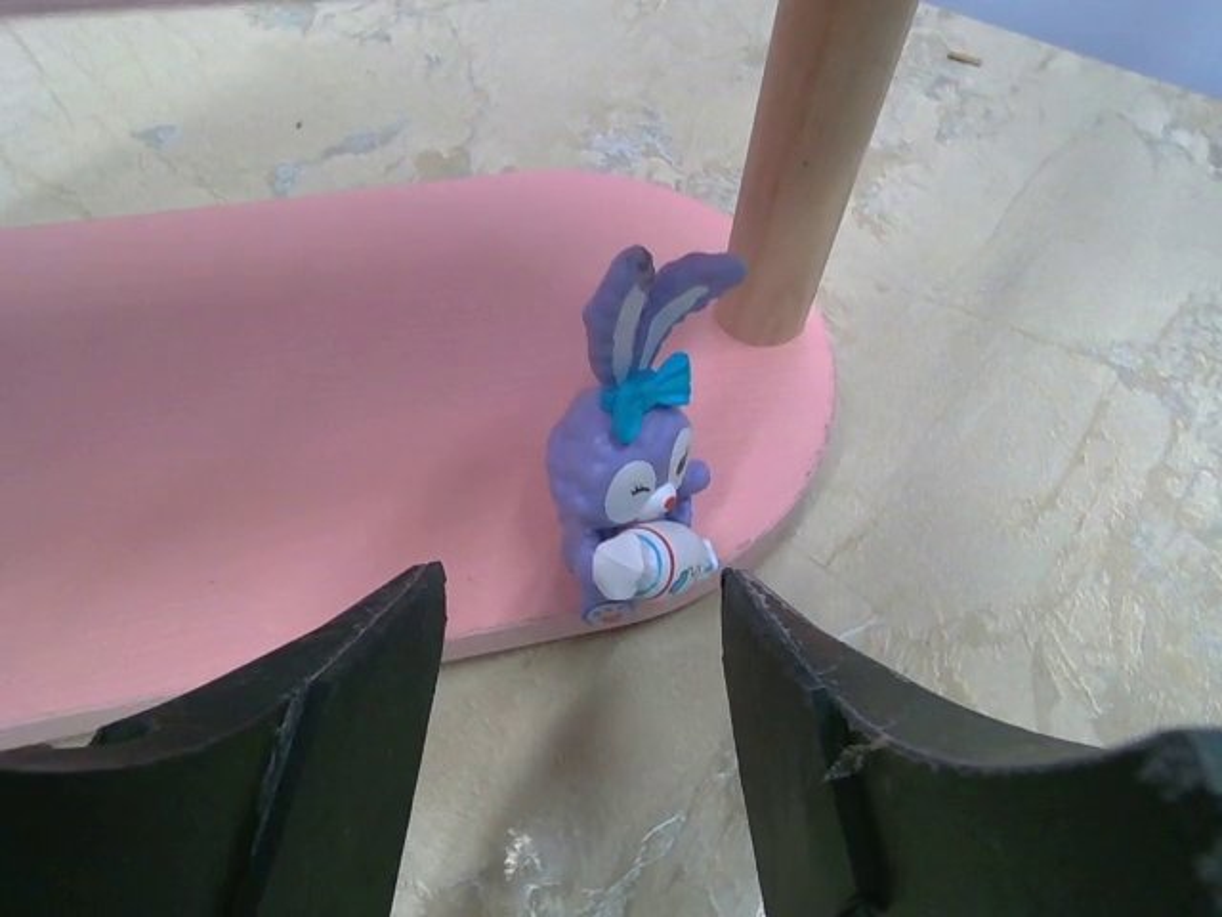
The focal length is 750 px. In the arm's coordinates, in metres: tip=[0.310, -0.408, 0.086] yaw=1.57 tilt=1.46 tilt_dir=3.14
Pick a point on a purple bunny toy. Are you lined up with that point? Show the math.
Purple bunny toy: at (625, 476)
Going straight down, the gripper lands at: (591, 699)
Error right in the picture ~ 0.009 m
Error up in the picture ~ 0.021 m
Picture right, in the arm's axes = (cos(yaw), sin(yaw)) = (cos(1.57), sin(1.57)) = (0.001, 1.000)
Picture up, in the arm's axes = (-sin(yaw), cos(yaw)) = (-1.000, 0.001)
Move = error right * picture right + error up * picture up = 0.009 * (0.001, 1.000) + 0.021 * (-1.000, 0.001) = (-0.021, 0.009) m
Target = tip + move = (0.310, -0.408) + (-0.021, 0.009) = (0.289, -0.399) m
Distance to move = sqrt((-0.021)**2 + 0.009**2) = 0.023 m
Lined up (within 0.02 m)? 0.023 >= 0.02, so no
